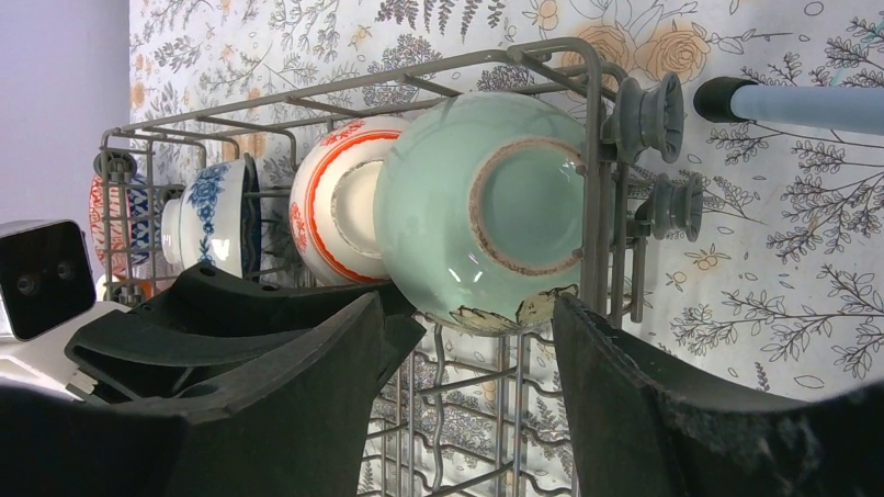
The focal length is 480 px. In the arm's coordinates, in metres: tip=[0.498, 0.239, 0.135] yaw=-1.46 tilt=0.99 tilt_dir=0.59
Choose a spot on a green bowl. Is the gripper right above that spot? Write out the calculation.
Green bowl: at (479, 193)
Spot straight below the gripper: (530, 287)
Gap right in the picture ~ -0.012 m
Gap up in the picture ~ 0.036 m
Picture right, in the arm's axes = (cos(yaw), sin(yaw)) = (cos(-1.46), sin(-1.46)) = (0.111, -0.994)
Picture up, in the arm's axes = (-sin(yaw), cos(yaw)) = (0.994, 0.111)
Move = gap right * picture right + gap up * picture up = -0.012 * (0.111, -0.994) + 0.036 * (0.994, 0.111) = (0.034, 0.016) m
Target = tip + move = (0.498, 0.239) + (0.034, 0.016) = (0.532, 0.255) m
Distance to move = sqrt(0.034**2 + 0.016**2) = 0.038 m
Lined up (within 0.02 m)? 0.038 >= 0.02, so no
